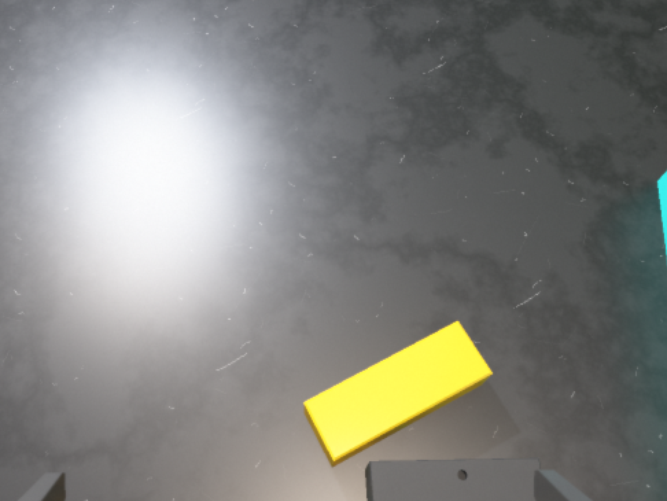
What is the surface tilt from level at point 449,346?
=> 0°.
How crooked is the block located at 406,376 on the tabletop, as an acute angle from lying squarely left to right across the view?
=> 29°.
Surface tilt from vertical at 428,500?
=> 90°.
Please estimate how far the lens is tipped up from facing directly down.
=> 24°.
